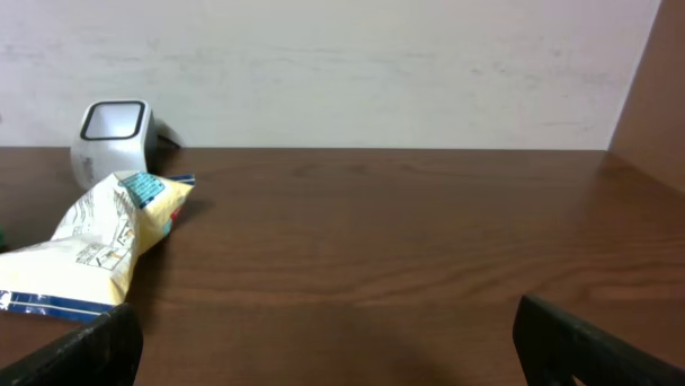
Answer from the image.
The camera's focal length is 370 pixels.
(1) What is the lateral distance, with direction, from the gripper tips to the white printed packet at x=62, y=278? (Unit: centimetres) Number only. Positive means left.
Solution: 19.1
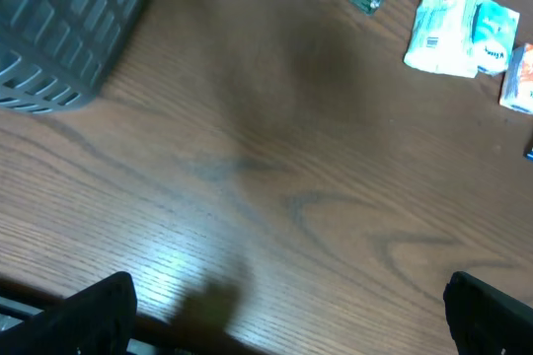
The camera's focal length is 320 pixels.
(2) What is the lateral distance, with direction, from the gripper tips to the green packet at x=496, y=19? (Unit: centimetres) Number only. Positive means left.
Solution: -24.1
